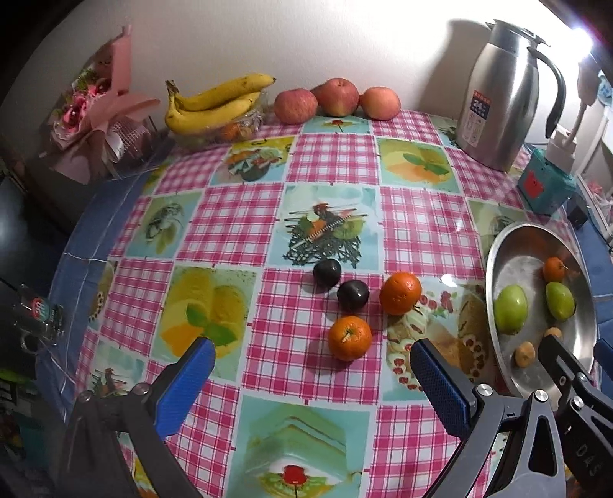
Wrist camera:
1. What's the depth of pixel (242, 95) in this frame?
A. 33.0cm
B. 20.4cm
A. 33.0cm
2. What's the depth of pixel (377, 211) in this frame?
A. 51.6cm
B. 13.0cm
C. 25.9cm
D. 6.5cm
C. 25.9cm
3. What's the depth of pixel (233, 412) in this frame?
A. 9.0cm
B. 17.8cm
B. 17.8cm
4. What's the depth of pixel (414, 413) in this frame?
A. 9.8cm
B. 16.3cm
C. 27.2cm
B. 16.3cm
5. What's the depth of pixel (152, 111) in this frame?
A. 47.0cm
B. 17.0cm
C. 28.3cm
C. 28.3cm
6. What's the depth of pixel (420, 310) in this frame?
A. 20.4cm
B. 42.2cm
A. 20.4cm
